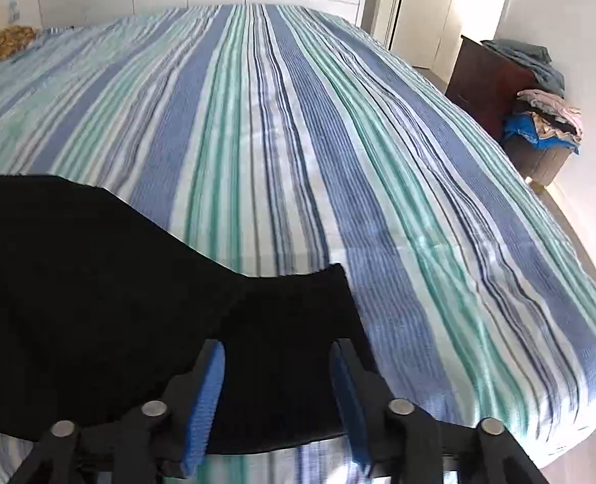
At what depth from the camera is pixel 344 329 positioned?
206 mm

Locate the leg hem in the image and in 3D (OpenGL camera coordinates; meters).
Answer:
[296,303], at (-0.001, -0.043, -0.217)

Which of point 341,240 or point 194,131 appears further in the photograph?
point 194,131

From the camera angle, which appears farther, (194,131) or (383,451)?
(194,131)

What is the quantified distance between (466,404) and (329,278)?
138mm

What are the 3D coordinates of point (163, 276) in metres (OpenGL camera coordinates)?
(-0.100, -0.025, -0.220)

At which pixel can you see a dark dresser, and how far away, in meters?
[490, 79], 1.267 meters

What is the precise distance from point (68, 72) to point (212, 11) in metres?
0.775

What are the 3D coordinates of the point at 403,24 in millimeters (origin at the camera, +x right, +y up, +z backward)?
(890, 1789, -2027)

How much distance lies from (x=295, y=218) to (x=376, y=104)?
0.991 ft

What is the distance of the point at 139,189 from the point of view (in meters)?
0.291

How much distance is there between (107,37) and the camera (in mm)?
822

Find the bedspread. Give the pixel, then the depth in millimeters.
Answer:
(320, 146), 363 millimeters

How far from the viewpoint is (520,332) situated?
216 millimetres

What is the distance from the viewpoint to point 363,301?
0.232 metres

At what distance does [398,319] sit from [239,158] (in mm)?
232

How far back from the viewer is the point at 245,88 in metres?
0.458

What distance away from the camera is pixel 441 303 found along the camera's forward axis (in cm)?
23.5

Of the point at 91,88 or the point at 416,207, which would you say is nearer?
the point at 416,207

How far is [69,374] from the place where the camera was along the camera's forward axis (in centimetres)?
15.7
